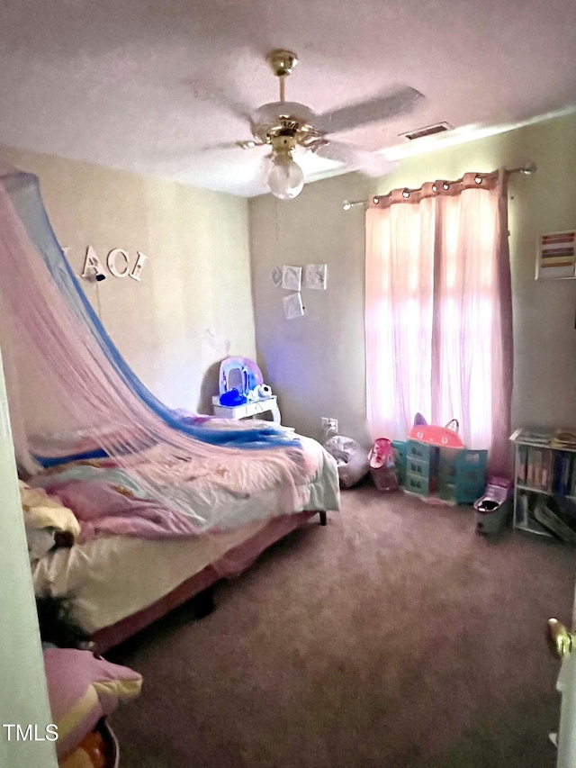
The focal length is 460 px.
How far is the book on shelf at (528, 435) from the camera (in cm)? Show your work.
Edge pixels: (511, 433), (552, 438)
Actual span ≈ 26.8 cm
Span in the image = sqrt((552 - 511)^2 + (438 - 433)^2) = 41 px
Depth = focal length * actual span / span in the image = 460 * 26.8 / 41 = 300.7 cm
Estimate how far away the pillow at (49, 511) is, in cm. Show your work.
Edge pixels: (19, 480), (75, 540)
Actual span ≈ 33.7 cm
Span in the image = sqrt((75 - 19)^2 + (540 - 480)^2) = 82 px
Depth = focal length * actual span / span in the image = 460 * 33.7 / 82 = 189.0 cm
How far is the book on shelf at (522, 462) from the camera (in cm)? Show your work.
Edge pixels: (522, 445), (521, 484)
Actual span ≈ 25.2 cm
Span in the image = sqrt((522 - 521)^2 + (484 - 445)^2) = 39 px
Depth = focal length * actual span / span in the image = 460 * 25.2 / 39 = 297.2 cm
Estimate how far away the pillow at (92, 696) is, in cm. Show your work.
Edge pixels: (59, 648), (59, 759)
Actual span ≈ 29.5 cm
Span in the image = 759 - 648 = 111 px
Depth = focal length * actual span / span in the image = 460 * 29.5 / 111 = 122.3 cm
